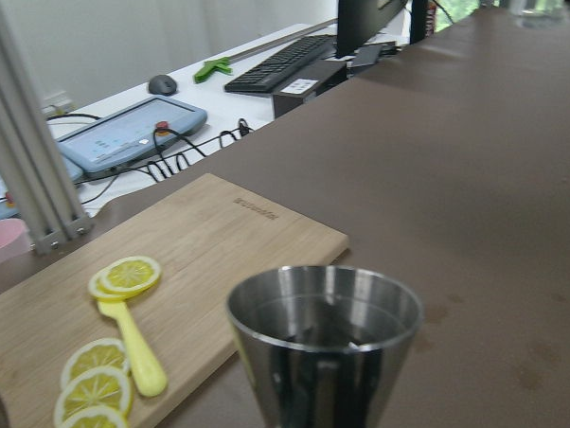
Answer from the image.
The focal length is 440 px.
From the camera, the point at (273, 136) is more distant than the point at (489, 294) by 12 in.
From the camera, the point at (466, 42) is more distant than the point at (14, 352) by 24 in.
From the camera, the point at (562, 111) is more distant than the point at (24, 334) by 11 in.
